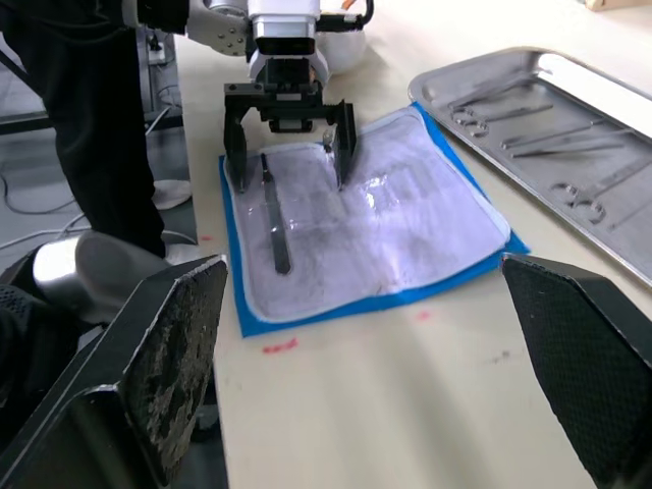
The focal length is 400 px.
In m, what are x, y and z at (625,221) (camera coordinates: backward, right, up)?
(-0.281, 0.214, 0.015)

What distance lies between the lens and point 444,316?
23.1 centimetres

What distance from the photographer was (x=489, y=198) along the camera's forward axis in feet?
0.959

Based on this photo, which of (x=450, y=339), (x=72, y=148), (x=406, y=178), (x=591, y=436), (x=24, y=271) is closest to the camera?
(x=591, y=436)

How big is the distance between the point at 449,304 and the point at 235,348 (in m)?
0.126

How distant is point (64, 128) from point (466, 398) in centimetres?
93.8

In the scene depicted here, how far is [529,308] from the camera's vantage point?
0.090m

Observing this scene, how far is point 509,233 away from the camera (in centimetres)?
26.1

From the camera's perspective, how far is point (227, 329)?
0.730 ft

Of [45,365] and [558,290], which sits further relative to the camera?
[45,365]

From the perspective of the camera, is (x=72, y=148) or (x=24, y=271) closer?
(x=24, y=271)

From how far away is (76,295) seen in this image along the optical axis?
1.235ft

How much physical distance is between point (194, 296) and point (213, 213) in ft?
0.696

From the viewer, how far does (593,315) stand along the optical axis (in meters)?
0.067

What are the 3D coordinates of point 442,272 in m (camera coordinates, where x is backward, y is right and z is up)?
(-0.245, 0.071, -0.018)

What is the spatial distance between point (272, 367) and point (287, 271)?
0.059m

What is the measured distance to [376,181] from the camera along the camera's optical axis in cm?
29.7

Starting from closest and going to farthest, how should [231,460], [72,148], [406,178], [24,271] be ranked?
[231,460]
[406,178]
[24,271]
[72,148]

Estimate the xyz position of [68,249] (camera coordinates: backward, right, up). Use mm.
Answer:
(-380, -248, -6)

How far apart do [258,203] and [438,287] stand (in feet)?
0.442

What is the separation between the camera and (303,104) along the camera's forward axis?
1.058 ft

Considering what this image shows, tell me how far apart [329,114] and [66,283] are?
11.29 inches

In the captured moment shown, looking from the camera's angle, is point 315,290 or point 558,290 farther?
point 315,290
